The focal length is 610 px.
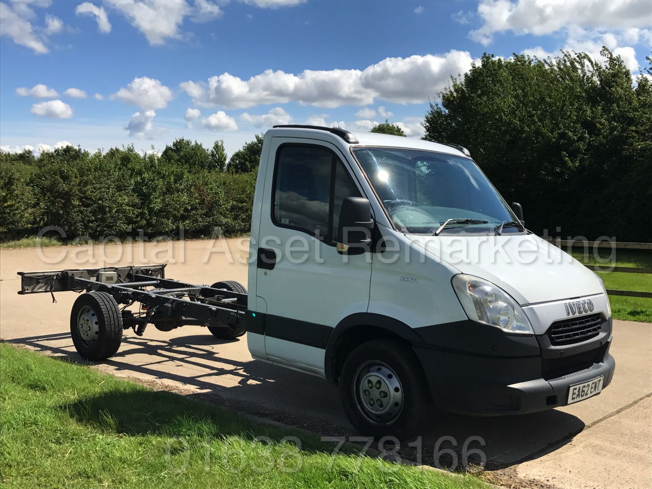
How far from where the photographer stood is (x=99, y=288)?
8.24 m

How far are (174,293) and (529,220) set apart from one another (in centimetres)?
2489

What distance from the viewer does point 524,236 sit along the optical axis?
543cm

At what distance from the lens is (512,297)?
433 centimetres

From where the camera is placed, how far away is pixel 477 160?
1283 inches

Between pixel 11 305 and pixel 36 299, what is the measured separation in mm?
676

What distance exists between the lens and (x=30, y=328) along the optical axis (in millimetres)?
9594

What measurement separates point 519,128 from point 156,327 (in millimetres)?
26266

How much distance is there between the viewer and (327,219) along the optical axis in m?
5.19

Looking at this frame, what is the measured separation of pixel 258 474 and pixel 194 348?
4712mm

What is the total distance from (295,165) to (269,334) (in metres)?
1.57

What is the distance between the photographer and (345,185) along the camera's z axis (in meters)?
5.12

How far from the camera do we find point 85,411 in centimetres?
529

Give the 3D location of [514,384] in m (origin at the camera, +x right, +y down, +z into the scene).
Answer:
(1.32, 0.98, 4.28)

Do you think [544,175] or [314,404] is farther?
[544,175]

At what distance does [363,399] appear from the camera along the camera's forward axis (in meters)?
4.94

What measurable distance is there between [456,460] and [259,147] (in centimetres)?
5864

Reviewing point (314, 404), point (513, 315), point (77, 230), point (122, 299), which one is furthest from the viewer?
point (77, 230)

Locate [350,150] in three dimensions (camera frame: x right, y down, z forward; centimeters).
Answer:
(20, -80, 517)

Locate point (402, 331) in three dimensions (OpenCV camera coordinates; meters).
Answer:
(0.58, 0.65, 4.61)

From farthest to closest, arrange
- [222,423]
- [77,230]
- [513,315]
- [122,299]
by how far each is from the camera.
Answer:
[77,230]
[122,299]
[222,423]
[513,315]

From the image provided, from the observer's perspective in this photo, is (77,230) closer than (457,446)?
No

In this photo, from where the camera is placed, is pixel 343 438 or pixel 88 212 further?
pixel 88 212
